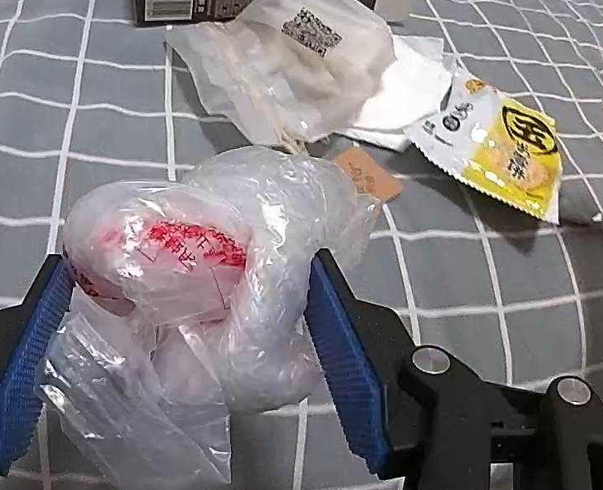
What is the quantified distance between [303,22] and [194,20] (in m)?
0.07

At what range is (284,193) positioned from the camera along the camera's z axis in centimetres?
10.8

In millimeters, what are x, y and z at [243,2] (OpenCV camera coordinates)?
(-31, -143, 278)

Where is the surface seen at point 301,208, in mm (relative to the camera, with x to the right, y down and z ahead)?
(0, -8, 108)

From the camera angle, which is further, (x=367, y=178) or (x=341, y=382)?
(x=367, y=178)

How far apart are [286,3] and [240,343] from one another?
21.5cm

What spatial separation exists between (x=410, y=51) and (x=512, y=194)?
0.12m

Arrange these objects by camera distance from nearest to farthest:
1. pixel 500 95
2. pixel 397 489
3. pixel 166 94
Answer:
pixel 397 489, pixel 166 94, pixel 500 95

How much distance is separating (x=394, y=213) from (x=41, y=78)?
190 millimetres

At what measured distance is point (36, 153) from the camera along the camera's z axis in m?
0.20

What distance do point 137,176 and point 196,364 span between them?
142 millimetres

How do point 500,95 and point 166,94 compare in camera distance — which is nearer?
point 166,94

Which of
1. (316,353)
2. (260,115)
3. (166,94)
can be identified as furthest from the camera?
(166,94)

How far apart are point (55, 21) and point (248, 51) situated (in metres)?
0.12

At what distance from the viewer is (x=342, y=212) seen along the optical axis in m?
0.12

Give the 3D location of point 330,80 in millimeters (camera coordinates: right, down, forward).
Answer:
(16, -82, 252)

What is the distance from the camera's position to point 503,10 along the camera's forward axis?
378 millimetres

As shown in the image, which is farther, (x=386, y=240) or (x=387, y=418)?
(x=386, y=240)

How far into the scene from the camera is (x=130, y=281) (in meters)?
0.09

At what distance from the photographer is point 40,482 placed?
0.549ft

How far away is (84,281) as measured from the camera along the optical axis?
0.09 metres

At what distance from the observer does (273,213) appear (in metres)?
0.10

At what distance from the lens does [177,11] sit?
268 mm
